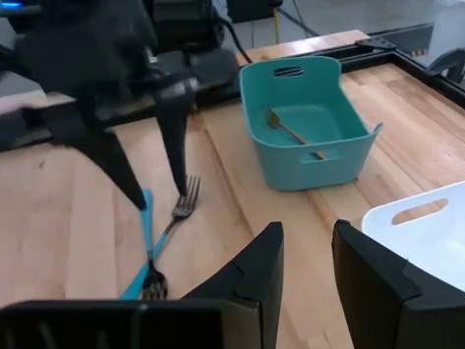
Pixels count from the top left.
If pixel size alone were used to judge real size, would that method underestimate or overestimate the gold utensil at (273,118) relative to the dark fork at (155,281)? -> underestimate
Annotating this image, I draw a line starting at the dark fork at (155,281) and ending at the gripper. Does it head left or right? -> right
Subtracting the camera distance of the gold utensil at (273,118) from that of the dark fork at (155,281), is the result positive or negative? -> negative
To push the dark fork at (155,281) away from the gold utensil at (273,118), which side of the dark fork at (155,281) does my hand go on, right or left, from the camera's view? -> right
